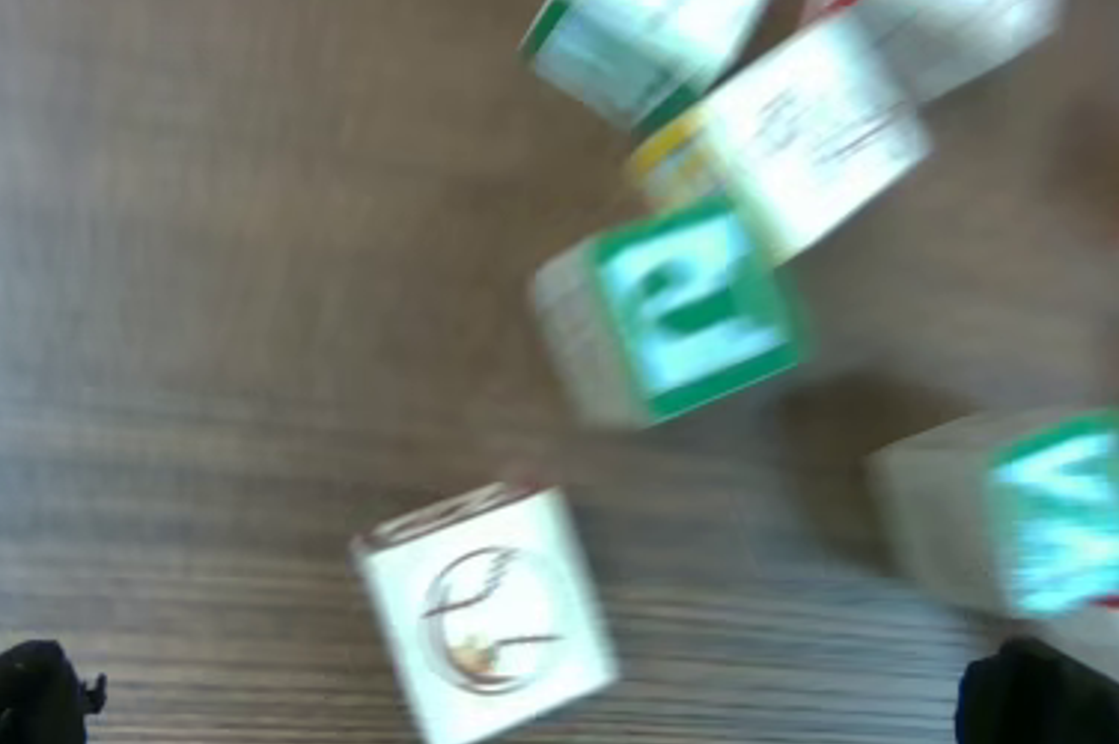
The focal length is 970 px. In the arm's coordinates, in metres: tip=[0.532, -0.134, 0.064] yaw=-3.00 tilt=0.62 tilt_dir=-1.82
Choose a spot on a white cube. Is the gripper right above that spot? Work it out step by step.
White cube: pixel (471, 563)
Going straight down, the gripper lands at: (451, 624)
Offset right in the picture ≈ 0.002 m
Offset up in the picture ≈ 0.009 m
Picture right, in the arm's axes = (cos(yaw), sin(yaw)) = (cos(-3.00), sin(-3.00)) = (-0.990, -0.141)
Picture up, in the arm's axes = (-sin(yaw), cos(yaw)) = (0.141, -0.990)
Move = offset right × picture right + offset up × picture up = 0.002 × (-0.990, -0.141) + 0.009 × (0.141, -0.990) = (-0.001, -0.009) m
Target = tip + move = (0.532, -0.134) + (-0.001, -0.009) = (0.531, -0.143) m
Distance to move = √((-0.001)² + (-0.009)²) = 0.009 m
Lined up (within 0.02 m)? 0.009 < 0.02, so yes
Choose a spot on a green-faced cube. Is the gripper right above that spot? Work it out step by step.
Green-faced cube: pixel (665, 305)
Going straight down, the gripper lands at: (451, 624)
Offset right in the picture ≈ 0.031 m
Offset up in the picture ≈ 0.047 m
Picture right, in the arm's axes = (cos(yaw), sin(yaw)) = (cos(-3.00), sin(-3.00)) = (-0.990, -0.141)
Picture up, in the arm's axes = (-sin(yaw), cos(yaw)) = (0.141, -0.990)
Move = offset right × picture right + offset up × picture up = 0.031 × (-0.990, -0.141) + 0.047 × (0.141, -0.990) = (-0.024, -0.051) m
Target = tip + move = (0.532, -0.134) + (-0.024, -0.051) = (0.508, -0.185) m
Distance to move = √((-0.024)² + (-0.051)²) = 0.056 m
Lined up (within 0.02 m)? 0.056 ≥ 0.02, so no
